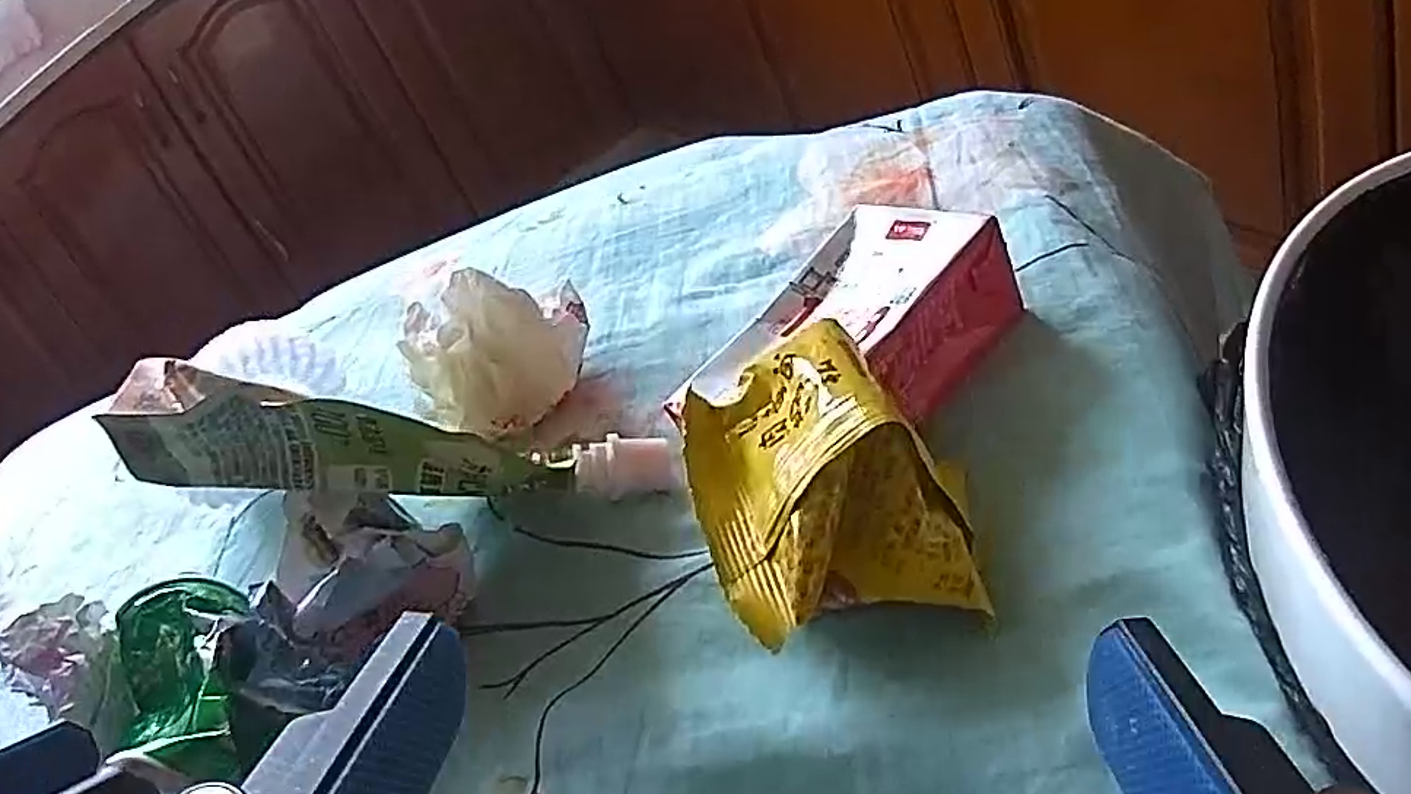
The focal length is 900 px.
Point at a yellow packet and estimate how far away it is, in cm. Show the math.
Pixel: (819, 494)
Edge pixels: (708, 536), (931, 457)
Span in the image = sqrt((931 - 708)**2 + (536 - 457)**2) = 237 px
Real span ~ 4.6 cm
Depth = focal length * real span / span in the image = 900 * 4.6 / 237 = 17.5 cm
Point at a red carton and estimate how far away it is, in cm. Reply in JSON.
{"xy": [924, 295], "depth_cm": 20.5}
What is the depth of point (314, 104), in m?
1.181
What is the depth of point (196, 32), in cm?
104.6
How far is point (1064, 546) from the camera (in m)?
0.171
